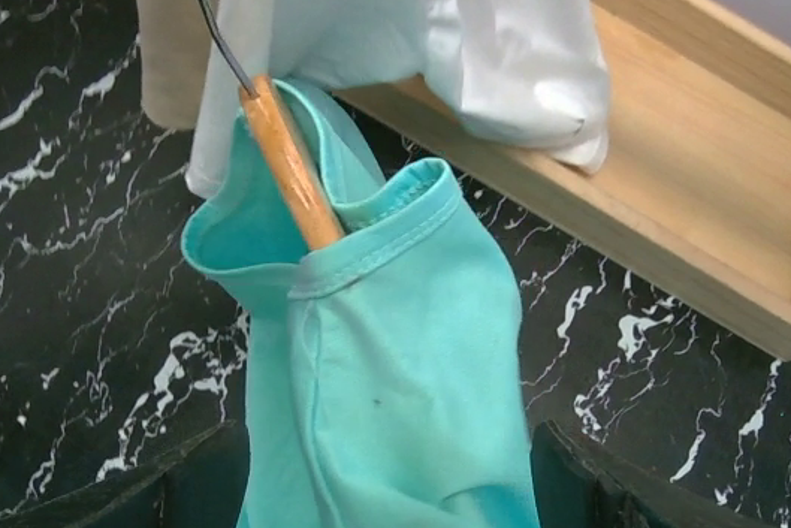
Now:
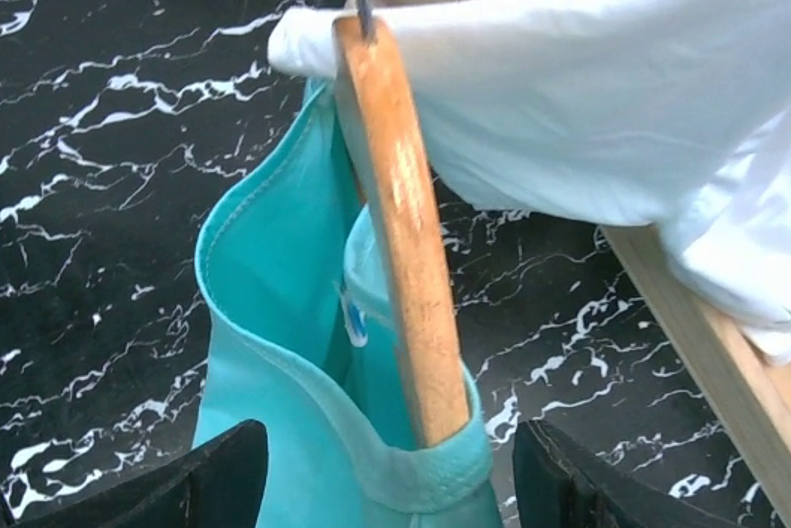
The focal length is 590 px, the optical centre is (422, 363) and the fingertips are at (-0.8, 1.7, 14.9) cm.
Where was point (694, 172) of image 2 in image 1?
[412, 17]
